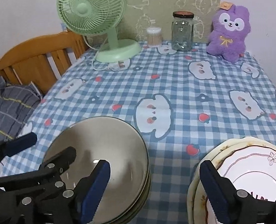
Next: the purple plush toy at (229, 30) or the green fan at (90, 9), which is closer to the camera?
the green fan
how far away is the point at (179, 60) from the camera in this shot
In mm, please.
457 mm
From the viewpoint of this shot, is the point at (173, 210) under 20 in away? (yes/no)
yes
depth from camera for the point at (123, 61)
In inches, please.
19.3 in
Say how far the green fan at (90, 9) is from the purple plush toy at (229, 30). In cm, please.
42.5 cm
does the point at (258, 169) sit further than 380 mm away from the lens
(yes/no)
no
